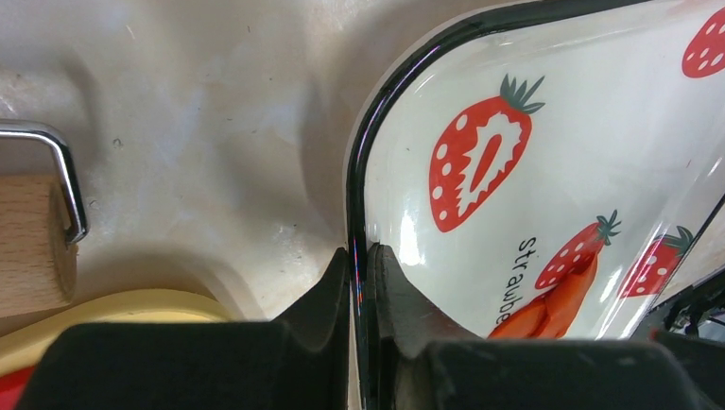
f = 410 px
Which one is closer to the lens, the spot at pixel (x=62, y=6) or the spot at pixel (x=344, y=226), in this image? Answer in a sentence.
I'd say the spot at pixel (x=62, y=6).
The spot at pixel (x=155, y=259) and the wooden rolling pin at (x=5, y=246): which of them is farther from the lens? Answer in a sentence.
That would be the spot at pixel (x=155, y=259).
Who's closer to the camera, the spot at pixel (x=680, y=191) or the spot at pixel (x=56, y=283)? Tell me briefly.
the spot at pixel (x=56, y=283)
What's the camera's distance to the spot at pixel (x=13, y=92)? Tell me briefly.
Estimated at 0.087 m.
Where along the depth axis is the spot at pixel (x=59, y=66), counting from the camera? Answer in a sentence.
Its depth is about 0.088 m.
